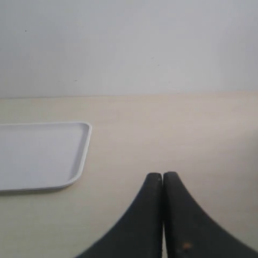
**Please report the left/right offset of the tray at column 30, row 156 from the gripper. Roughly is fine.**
left by 0.22m

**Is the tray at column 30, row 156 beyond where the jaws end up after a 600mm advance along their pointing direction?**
no

